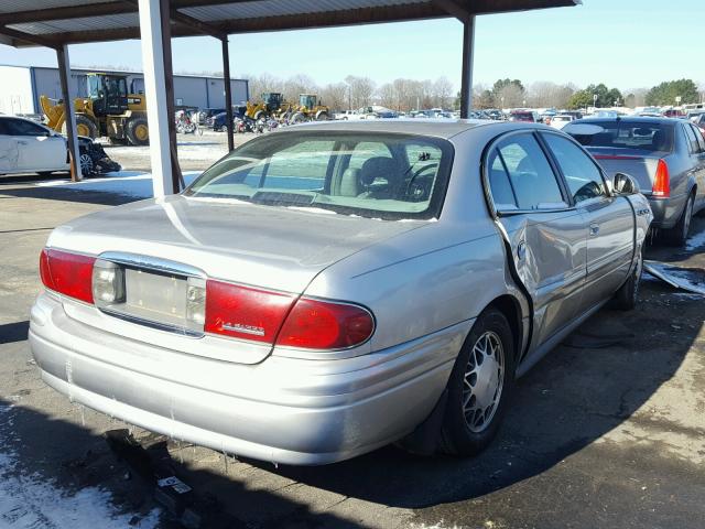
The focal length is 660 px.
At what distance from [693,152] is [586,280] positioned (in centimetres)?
590

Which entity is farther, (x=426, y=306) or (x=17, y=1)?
(x=17, y=1)

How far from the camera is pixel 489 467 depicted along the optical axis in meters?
3.07

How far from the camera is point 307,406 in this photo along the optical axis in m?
2.21

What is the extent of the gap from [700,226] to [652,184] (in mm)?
3259

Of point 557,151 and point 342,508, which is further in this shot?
point 557,151

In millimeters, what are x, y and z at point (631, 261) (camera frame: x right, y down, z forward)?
(2195, -22, 5160)

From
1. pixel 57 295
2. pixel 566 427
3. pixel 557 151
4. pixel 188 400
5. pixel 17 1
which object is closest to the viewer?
pixel 188 400

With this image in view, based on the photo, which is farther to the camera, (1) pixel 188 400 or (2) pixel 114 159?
(2) pixel 114 159

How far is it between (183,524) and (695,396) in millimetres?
3104

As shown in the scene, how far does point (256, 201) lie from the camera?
3.27m

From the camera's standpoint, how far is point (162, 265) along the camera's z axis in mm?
2457

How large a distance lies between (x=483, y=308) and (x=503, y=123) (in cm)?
136

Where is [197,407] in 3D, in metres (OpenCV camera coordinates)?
(-0.55, 0.51, 2.35)

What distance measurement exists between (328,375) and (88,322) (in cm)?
114

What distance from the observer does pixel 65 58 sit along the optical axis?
619 inches

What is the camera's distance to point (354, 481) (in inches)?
117

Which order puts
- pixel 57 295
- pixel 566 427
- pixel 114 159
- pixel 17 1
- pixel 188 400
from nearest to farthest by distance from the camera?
pixel 188 400 < pixel 57 295 < pixel 566 427 < pixel 17 1 < pixel 114 159

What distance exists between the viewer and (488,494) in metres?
2.85

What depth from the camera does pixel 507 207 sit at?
3.31 m

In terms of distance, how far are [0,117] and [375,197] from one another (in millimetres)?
15214

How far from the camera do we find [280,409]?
87.7 inches

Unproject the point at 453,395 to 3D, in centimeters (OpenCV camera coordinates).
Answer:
(43, 56, 283)
